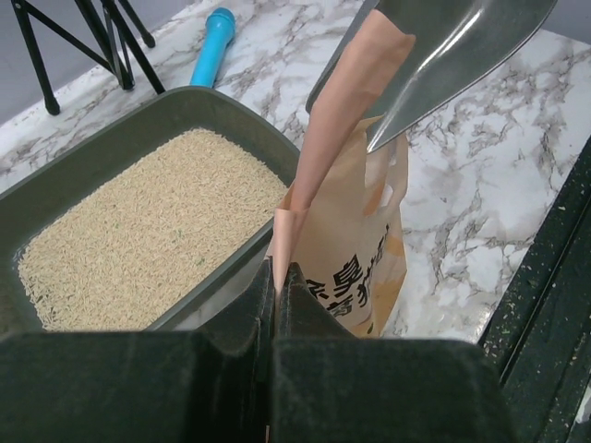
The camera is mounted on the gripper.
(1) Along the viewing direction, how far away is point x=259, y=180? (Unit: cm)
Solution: 46.6 centimetres.
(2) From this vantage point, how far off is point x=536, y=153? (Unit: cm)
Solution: 47.9 centimetres.
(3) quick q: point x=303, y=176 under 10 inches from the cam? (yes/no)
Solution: Yes.
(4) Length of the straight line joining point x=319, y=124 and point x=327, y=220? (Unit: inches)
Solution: 2.2 inches.
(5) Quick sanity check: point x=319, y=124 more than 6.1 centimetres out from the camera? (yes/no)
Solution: Yes.
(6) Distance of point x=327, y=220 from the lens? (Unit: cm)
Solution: 16.1 centimetres.
